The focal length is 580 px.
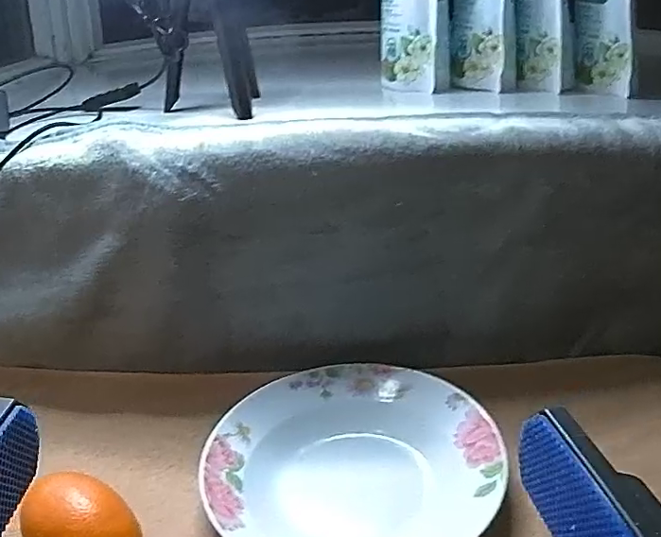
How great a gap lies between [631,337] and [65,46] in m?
1.088

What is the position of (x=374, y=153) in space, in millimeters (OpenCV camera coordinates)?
(28, -71, 355)

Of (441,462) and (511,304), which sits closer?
(441,462)

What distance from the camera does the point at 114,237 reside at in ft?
1.209

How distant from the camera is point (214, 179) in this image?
35.8 cm

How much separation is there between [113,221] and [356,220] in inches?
6.33

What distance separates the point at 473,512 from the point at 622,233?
0.698 ft

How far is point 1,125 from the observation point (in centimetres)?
46.4

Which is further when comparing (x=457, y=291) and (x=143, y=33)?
(x=143, y=33)

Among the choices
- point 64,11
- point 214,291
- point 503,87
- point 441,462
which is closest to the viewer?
point 441,462

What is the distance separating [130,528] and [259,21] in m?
1.025

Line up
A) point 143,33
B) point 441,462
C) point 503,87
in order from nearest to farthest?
point 441,462
point 503,87
point 143,33

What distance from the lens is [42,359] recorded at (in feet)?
1.361

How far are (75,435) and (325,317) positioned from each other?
0.202 m

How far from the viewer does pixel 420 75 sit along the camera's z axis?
499 millimetres

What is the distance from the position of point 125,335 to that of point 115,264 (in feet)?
0.185

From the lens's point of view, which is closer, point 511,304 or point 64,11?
point 511,304

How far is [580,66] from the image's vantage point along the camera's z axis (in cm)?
50.4

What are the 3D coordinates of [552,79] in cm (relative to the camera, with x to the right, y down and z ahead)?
(20.9, -17.1, 49.3)

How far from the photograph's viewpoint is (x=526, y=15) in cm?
48.2

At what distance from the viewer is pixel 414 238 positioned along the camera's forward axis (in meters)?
0.377

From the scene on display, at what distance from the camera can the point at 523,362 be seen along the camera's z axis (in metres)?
0.421

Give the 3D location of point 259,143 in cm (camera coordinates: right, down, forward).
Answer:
(-4.4, -7.9, 36.0)
